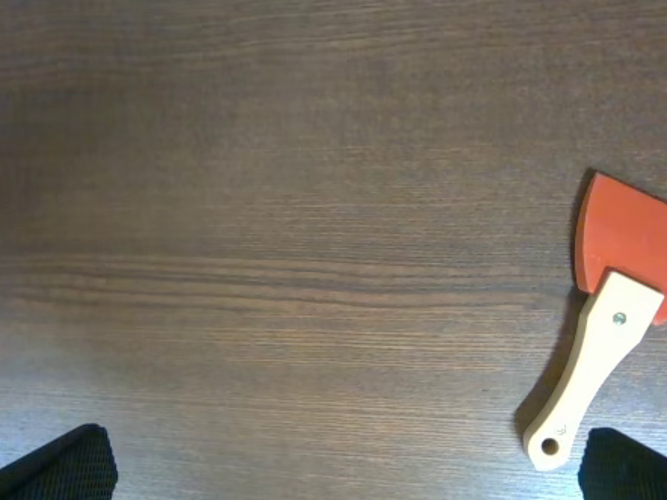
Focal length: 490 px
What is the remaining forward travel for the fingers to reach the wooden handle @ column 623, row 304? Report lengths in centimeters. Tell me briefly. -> Approx. 18.8 cm.
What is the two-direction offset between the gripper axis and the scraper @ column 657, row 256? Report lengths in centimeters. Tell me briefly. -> Shift 19.0 cm right and 4.4 cm down.
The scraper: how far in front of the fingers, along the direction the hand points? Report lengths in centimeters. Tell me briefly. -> Roughly 20.3 cm.
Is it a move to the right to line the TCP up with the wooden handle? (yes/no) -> Yes
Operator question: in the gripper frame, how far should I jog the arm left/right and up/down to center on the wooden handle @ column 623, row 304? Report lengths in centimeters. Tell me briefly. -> Move the gripper 16.8 cm right and 6.9 cm down.
